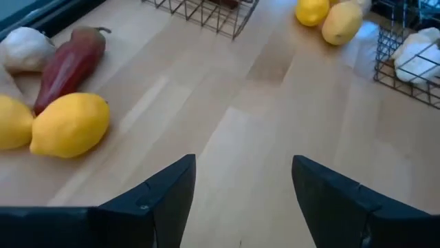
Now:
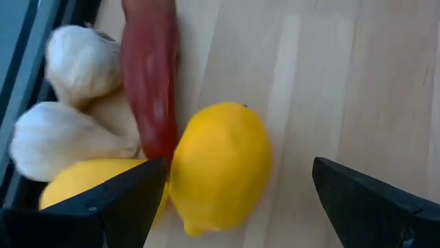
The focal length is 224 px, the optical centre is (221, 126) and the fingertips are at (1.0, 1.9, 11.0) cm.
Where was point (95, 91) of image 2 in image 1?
[25, 64]
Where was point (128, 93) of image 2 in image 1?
[45, 72]
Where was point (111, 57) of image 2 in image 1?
[48, 53]
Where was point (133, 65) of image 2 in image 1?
[57, 60]
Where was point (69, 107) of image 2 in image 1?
[3, 65]
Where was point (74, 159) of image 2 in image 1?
out of view
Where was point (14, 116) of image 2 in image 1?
out of view
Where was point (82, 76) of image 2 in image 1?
[22, 52]
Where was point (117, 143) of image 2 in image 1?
[20, 97]
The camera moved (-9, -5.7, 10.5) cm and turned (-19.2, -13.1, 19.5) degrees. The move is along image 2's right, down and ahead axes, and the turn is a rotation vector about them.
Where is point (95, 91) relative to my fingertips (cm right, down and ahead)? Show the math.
In image 1: (25, 64)
Lens distortion: small
Corrected for the turn = (25, 64) rotated by (19.2, 13.1, -19.5) degrees = (67, 53)
Shift in y = 53 - 91 = -38 px
Pixels from centre = 53 - 126 = -73 px
Depth = (focal length * move down - pixels from centre * move ahead) / shift = (224 * (-5.7) - (-73) * 10.5) / (-38) = (-1276.8 - (-766.5)) / (-38) = -510.3 / (-38) = 13.4 cm
Right of the camera = (x - centre x) * depth / focal length = (95 - 221) * 13.4 / 224 = -7.5 cm
Down from the camera = (y - centre y) * depth / focal length = (91 - 126) * 13.4 / 224 = -2.1 cm
Offset = (right, down, depth) - fingertips = (-7.5, -2.1, 13.4) - (1.0, 1.9, 11.0) = (-8.5, -4.0, 2.4) cm
Is that point where the fingertips would close? no
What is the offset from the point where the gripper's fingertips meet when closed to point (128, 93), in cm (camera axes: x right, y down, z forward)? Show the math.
In image 1: (45, 72)
Lens distortion: small
Corrected for the turn = (45, 72) rotated by (19.2, 13.1, -19.5) degrees = (85, 53)
Shift in x = 85 - 128 = -43 px
Pixels from centre = 85 - 221 = -136 px
Depth = (focal length * move right - pixels from centre * move ahead) / shift = (224 * (-9) - (-136) * 10.5) / (-43) = (-2016 - (-1428)) / (-43) = -588 / (-43) = 13.7 cm
Right of the camera = (x - centre x) * depth / focal length = (128 - 221) * 13.7 / 224 = -5.7 cm
Down from the camera = (y - centre y) * depth / focal length = (93 - 126) * 13.7 / 224 = -2.0 cm
Offset = (right, down, depth) - fingertips = (-5.7, -2.0, 13.7) - (1.0, 1.9, 11.0) = (-6.7, -3.9, 2.7) cm
Is that point where the fingertips would close? no
